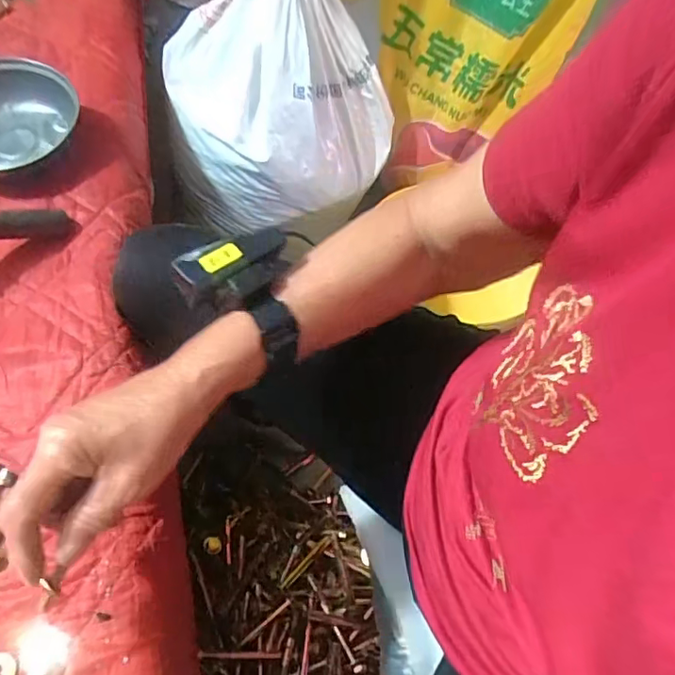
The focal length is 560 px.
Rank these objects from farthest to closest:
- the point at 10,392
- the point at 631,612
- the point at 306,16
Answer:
the point at 306,16 > the point at 10,392 > the point at 631,612

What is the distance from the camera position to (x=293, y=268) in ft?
1.199

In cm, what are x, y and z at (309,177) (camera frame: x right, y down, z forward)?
(-4.2, -22.0, 77.4)

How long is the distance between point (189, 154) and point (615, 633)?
2.418ft

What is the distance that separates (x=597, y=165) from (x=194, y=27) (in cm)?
64.9

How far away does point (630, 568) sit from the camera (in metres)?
0.246

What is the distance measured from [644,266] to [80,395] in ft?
1.251

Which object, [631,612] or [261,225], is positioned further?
[261,225]

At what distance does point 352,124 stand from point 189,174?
24.7cm

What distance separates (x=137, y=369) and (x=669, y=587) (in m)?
0.382

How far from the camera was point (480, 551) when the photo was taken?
13.74 inches

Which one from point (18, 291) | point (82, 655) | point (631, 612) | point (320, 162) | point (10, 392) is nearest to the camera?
point (631, 612)

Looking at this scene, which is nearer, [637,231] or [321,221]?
[637,231]

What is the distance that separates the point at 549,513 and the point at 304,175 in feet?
1.935

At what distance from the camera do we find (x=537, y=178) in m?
0.296

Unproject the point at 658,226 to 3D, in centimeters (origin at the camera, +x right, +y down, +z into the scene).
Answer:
(13.0, -4.5, 24.1)

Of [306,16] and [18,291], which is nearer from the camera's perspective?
[18,291]

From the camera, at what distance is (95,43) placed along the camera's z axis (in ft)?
2.231

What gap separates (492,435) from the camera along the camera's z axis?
1.078 feet

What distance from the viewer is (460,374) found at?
443 millimetres

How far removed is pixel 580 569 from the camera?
10.66 inches

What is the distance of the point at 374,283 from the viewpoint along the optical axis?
372mm

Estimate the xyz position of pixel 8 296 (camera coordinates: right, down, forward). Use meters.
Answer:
(-0.287, -0.036, 0.466)
